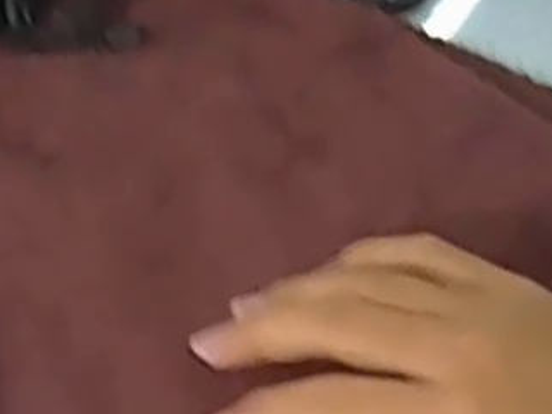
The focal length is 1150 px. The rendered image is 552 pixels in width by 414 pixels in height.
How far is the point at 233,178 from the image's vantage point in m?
0.388

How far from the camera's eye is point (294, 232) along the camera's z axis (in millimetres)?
384

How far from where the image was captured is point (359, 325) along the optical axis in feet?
1.102

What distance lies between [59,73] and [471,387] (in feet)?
0.595

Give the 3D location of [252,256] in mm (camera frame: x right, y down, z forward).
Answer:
(-7, 16, 377)

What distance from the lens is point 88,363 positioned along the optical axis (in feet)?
1.181

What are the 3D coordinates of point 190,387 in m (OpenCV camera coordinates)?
(-0.026, 0.055, 0.359)

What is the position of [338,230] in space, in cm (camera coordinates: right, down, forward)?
(2.1, 0.8, 38.6)

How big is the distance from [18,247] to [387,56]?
145 millimetres

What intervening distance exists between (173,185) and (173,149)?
1.3 cm

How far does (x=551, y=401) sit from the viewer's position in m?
0.326

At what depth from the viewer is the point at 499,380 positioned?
0.323m

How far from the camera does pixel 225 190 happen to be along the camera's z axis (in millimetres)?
386

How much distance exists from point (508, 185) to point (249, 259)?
92 mm

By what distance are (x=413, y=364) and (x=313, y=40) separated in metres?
0.134

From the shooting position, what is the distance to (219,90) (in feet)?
1.308

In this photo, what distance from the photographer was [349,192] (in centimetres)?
39.2
